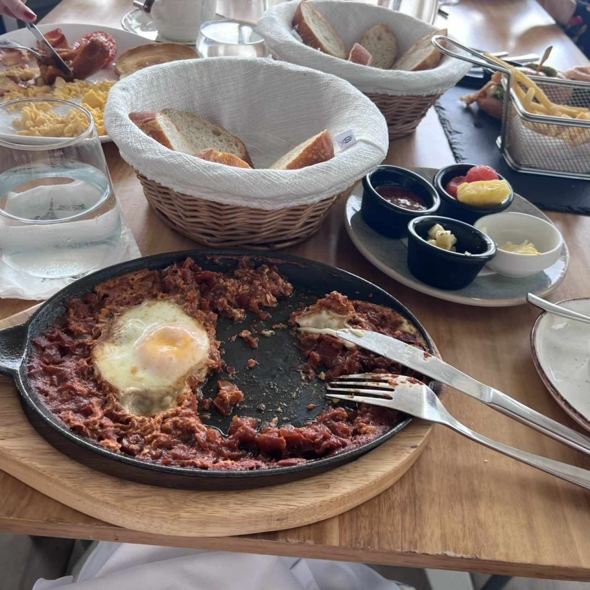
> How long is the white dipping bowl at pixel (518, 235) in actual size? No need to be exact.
70 millimeters
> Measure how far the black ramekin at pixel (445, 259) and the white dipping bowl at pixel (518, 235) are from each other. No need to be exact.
98 millimeters
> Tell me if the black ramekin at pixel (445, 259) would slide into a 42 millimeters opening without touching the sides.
nope
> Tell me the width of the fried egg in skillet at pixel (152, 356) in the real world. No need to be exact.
67 millimeters
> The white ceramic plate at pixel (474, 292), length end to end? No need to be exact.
158 millimeters
